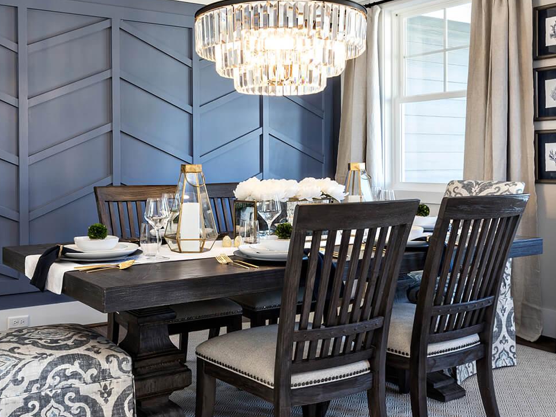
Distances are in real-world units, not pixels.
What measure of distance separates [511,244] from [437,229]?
466mm

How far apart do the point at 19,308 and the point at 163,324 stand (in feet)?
6.93

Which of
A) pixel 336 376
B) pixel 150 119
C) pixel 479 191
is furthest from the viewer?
pixel 150 119

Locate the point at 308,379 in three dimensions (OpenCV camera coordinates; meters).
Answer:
(0.09, 0.53, 2.14)

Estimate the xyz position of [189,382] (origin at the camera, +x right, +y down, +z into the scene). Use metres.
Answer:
(-0.31, 0.61, 2.39)

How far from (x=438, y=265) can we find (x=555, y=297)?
2.09m

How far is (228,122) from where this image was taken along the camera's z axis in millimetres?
4961

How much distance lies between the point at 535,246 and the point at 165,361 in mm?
1757

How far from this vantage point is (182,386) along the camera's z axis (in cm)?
241

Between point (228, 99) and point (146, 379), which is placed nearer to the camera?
point (146, 379)

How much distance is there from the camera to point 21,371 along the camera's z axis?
6.64 ft

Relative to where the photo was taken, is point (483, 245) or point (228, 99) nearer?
point (483, 245)

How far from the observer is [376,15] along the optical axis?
16.8 ft

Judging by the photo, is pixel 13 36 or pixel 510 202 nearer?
pixel 510 202

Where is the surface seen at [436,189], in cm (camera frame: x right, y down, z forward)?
(112, -14, 490)

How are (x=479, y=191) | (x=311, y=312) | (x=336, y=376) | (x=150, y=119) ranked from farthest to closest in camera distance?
(x=150, y=119), (x=479, y=191), (x=311, y=312), (x=336, y=376)

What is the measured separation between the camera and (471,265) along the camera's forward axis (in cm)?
245

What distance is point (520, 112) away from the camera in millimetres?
4150

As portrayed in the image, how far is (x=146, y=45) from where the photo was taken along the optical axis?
14.8 ft

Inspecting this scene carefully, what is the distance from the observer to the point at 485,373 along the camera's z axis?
2641 mm

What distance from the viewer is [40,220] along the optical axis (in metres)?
4.11

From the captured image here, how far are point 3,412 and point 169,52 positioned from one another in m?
3.12

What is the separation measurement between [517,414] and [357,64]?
10.0ft
